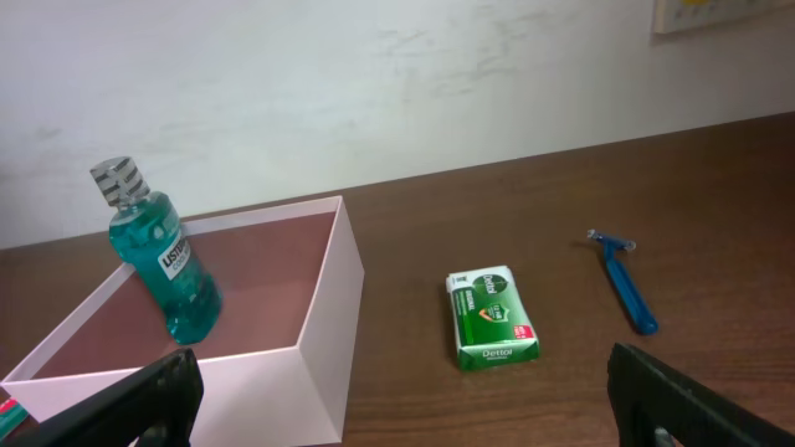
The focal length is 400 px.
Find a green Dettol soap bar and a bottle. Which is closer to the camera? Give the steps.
Green Dettol soap bar: pixel (495, 334), depth: about 28.8 cm
Bottle: pixel (147, 237), depth: about 32.8 cm
Comparison: 28.8 < 32.8
Closer to the camera: green Dettol soap bar
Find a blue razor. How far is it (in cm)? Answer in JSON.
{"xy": [614, 243], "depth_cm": 37.5}
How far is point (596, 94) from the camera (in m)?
0.573
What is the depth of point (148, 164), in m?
0.634
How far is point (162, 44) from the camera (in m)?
0.548
